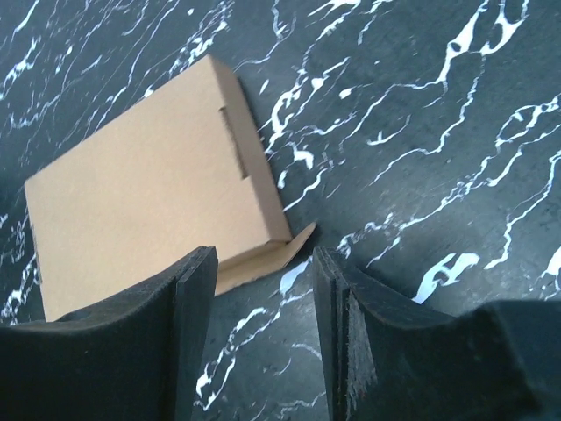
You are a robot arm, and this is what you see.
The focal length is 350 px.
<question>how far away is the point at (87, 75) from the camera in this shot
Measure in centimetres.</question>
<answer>approx. 32.1cm</answer>
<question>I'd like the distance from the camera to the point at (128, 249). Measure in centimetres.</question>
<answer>approx. 23.4cm</answer>
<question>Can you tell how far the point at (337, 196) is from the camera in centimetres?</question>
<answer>approx. 21.4cm</answer>
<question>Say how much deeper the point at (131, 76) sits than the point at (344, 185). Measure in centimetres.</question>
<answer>approx. 8.4cm</answer>
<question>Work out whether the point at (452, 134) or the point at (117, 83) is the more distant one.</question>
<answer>the point at (117, 83)</answer>
